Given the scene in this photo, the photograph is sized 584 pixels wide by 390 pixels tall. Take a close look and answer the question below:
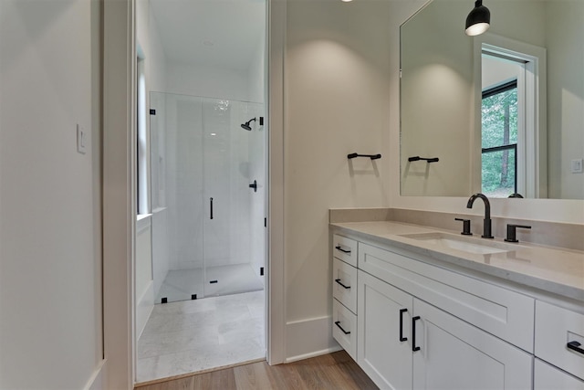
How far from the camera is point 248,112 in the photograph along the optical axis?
3.38 meters

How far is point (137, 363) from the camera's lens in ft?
5.41

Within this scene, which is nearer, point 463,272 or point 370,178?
point 463,272

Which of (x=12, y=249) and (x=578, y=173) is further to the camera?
(x=578, y=173)

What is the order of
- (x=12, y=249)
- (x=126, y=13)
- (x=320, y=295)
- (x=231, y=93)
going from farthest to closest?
1. (x=231, y=93)
2. (x=320, y=295)
3. (x=126, y=13)
4. (x=12, y=249)

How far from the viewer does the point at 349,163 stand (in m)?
1.88

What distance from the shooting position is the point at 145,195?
2.37 m

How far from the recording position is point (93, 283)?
1.27 metres

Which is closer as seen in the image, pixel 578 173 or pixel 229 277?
pixel 578 173

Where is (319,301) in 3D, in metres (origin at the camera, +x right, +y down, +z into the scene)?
(0.19, 0.73, 1.81)

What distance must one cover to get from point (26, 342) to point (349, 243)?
1.41m

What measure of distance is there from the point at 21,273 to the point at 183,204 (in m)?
2.47

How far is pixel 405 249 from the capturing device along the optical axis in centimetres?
116

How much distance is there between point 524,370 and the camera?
722mm

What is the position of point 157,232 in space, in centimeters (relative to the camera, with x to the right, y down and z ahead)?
(-137, 38, 269)

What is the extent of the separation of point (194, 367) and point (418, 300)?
1.40 metres

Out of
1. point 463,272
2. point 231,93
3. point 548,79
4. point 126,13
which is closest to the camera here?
point 463,272

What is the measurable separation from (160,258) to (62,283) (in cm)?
193

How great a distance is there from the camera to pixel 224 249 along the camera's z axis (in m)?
3.38

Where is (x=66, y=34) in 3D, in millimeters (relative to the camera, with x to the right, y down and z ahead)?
(-858, -610, 1004)

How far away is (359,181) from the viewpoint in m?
1.91

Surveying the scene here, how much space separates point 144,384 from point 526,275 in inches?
73.5

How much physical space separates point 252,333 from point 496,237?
1.73 metres
